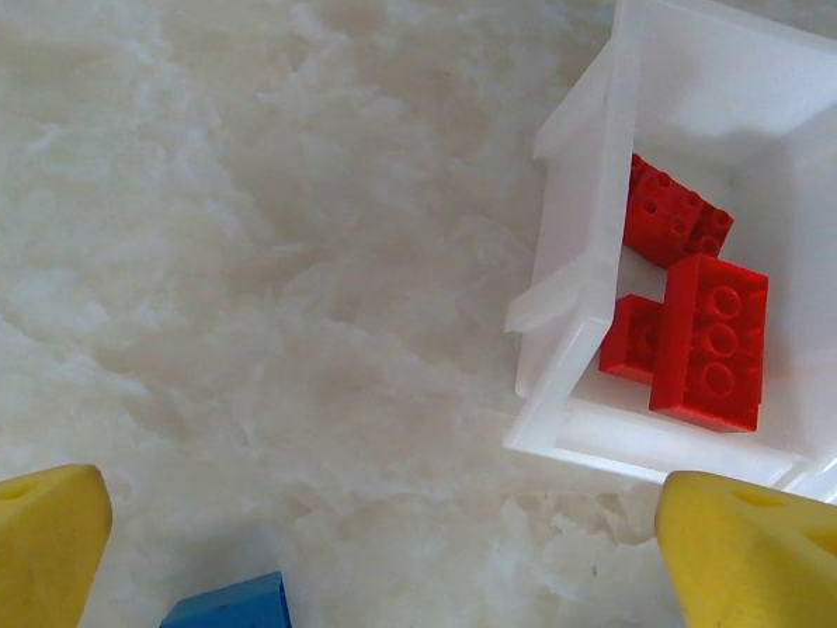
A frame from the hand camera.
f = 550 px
Question: how far left or right do the fingers have to go to be in line with the blue lego located at (226, 607)
Round it. Reply in plain English.
Answer: 2 in left to line up with the blue lego located at (226, 607).

Question: Should the arm shift up or down, in the image from its camera, to be aimed at the blue lego located at (226, 607)? Reply in plain English.
Answer: The answer is down.

Question: Approach-axis distance from fingertips to the blue lego located at (226, 607), please. Round it. Reply in plain English.
Answer: Around 2 in to go.

